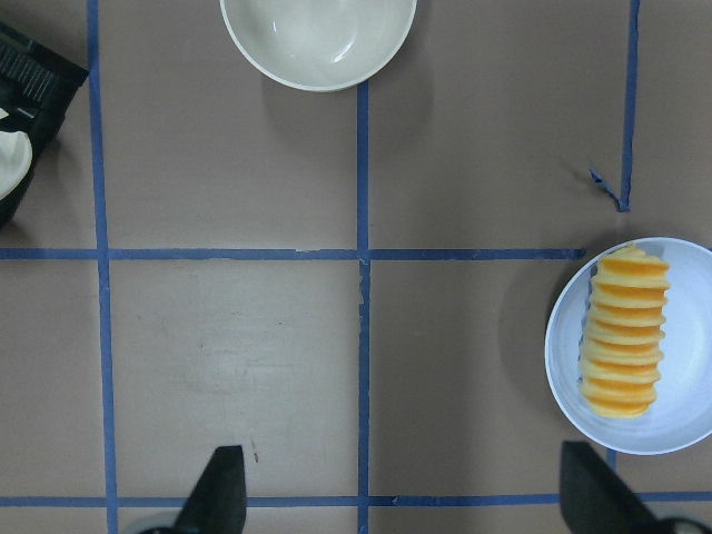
depth from camera for the point at (31, 279) -> Roughly 47.3 centimeters from the viewpoint.
Give me the range from the camera to the point at (220, 195). -> It's about 47.0 centimeters away.
Camera distance of the point at (19, 131)? -> Close to 42.8 centimeters.
